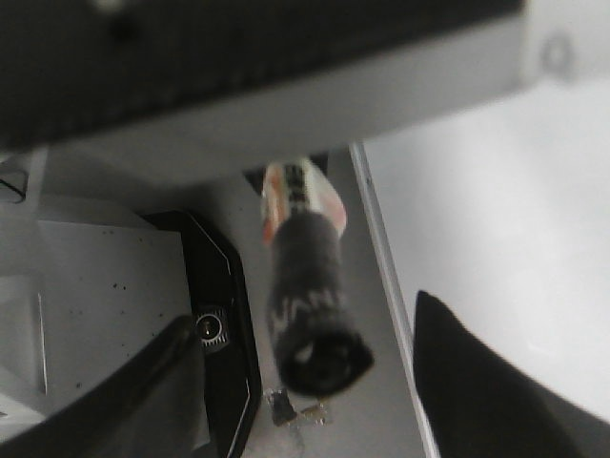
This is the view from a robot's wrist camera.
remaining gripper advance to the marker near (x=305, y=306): 7 millimetres
